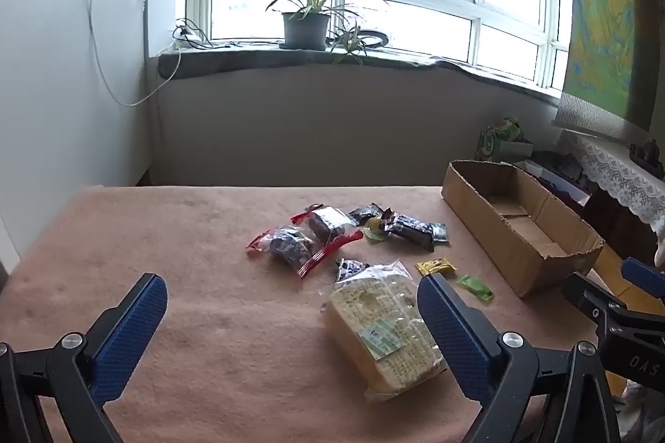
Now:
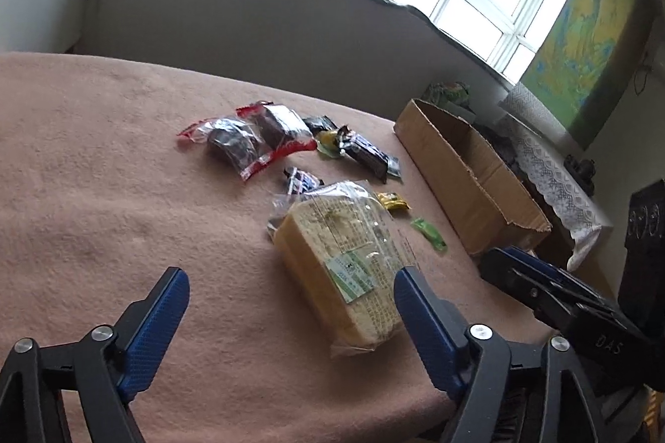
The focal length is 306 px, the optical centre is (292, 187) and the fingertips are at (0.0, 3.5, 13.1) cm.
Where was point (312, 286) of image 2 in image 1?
[352, 351]
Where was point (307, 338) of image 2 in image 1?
[351, 391]
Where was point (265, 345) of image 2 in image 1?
[316, 397]
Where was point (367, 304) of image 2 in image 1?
[395, 360]
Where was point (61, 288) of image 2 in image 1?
[164, 365]
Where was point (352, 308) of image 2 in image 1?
[381, 364]
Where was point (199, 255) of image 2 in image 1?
[267, 336]
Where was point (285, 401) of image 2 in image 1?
[329, 437]
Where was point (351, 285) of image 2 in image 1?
[380, 347]
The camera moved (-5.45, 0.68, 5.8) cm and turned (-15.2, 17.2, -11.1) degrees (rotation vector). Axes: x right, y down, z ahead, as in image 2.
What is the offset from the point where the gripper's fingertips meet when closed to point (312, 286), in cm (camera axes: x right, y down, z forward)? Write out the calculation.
Same point in image 1: (352, 351)
Lens distortion: significant, but it mostly cancels in the depth
Corrected for the turn = (352, 351) rotated by (15.2, -17.2, 11.1) degrees = (236, 257)
Shift in x = 236 - 312 = -76 px
Pixels from centre = 236 - 292 = -56 px
Depth = (focal length * move right - pixels from centre * move ahead) / shift = (306 * (-5.45) - (-56) * 5.8) / (-76) = (-1667.7 - (-324.8)) / (-76) = -1342.9 / (-76) = 17.7 cm
Right of the camera: about 1.2 cm
Down from the camera: about 5.9 cm
Offset = (right, down, depth) - fingertips = (1.2, 5.9, 17.7) - (0.0, 3.5, 13.1) = (1.2, 2.4, 4.6) cm
Would closing now pinch that exact spot? no
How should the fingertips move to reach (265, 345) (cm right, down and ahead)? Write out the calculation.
Same point in image 1: (316, 397)
Lens distortion: significant, but it mostly cancels in the depth
Corrected for the turn = (316, 397) rotated by (15.2, -17.2, 11.1) degrees = (196, 291)
Shift in x = 196 - 265 = -69 px
Pixels from centre = 196 - 292 = -96 px
Depth = (focal length * move right - pixels from centre * move ahead) / shift = (306 * (-5.45) - (-96) * 5.8) / (-69) = (-1667.7 - (-556.8)) / (-69) = -1110.9 / (-69) = 16.1 cm
Right of the camera: about -1.6 cm
Down from the camera: about 9.2 cm
Offset = (right, down, depth) - fingertips = (-1.6, 9.2, 16.1) - (0.0, 3.5, 13.1) = (-1.6, 5.7, 3.0) cm
Would closing now pinch that exact spot? no
